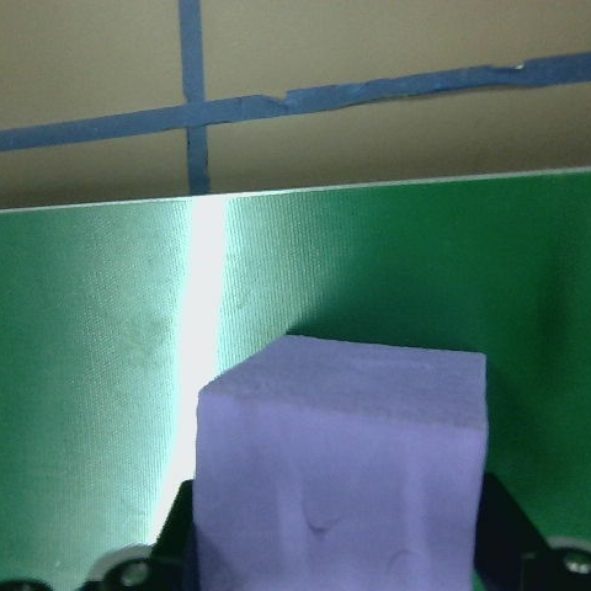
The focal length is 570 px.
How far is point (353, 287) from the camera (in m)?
0.161
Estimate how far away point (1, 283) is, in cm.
19.9
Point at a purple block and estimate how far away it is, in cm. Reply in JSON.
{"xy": [337, 477], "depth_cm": 11.7}
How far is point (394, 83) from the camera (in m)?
0.218
